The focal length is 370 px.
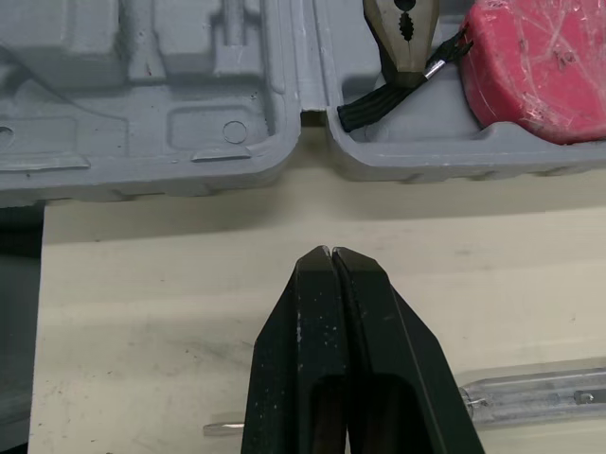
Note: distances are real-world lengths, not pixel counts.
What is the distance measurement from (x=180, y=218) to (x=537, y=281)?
0.397 feet

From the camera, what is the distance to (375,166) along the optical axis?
0.337 feet

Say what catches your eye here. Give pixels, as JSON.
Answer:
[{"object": "clear-handled screwdriver", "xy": [540, 393]}]

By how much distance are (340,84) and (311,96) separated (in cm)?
1.1

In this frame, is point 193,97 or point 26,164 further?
point 193,97

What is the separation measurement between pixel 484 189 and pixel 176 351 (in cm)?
11.6

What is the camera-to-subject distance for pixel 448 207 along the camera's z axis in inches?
5.02

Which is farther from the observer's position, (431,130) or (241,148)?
(431,130)

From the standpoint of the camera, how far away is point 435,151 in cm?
10.6

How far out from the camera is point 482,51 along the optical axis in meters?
0.120

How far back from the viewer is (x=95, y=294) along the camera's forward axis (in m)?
0.111

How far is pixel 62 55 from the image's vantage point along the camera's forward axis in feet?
0.343

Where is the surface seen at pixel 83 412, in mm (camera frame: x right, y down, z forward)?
(-62, 51, 104)

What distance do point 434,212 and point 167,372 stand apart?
0.099 m

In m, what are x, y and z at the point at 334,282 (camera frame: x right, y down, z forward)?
(0.006, 0.010, 0.075)

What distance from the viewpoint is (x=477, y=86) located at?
0.123 m

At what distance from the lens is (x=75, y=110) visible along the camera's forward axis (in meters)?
0.116
